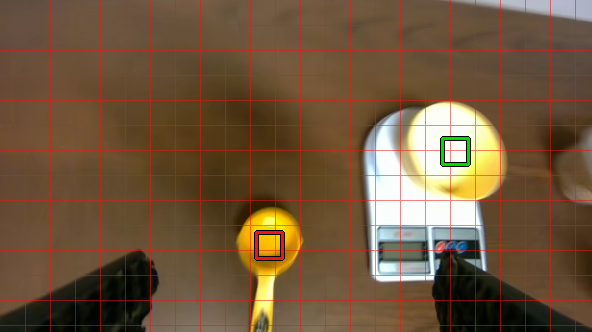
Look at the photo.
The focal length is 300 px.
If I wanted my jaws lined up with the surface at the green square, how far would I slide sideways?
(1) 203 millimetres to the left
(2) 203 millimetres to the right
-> 2
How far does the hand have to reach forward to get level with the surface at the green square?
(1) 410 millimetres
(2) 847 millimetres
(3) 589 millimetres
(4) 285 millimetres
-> 4
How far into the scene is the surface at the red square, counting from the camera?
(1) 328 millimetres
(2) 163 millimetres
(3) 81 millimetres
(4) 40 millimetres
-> 1
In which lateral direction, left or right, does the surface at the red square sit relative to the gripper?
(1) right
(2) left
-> 2
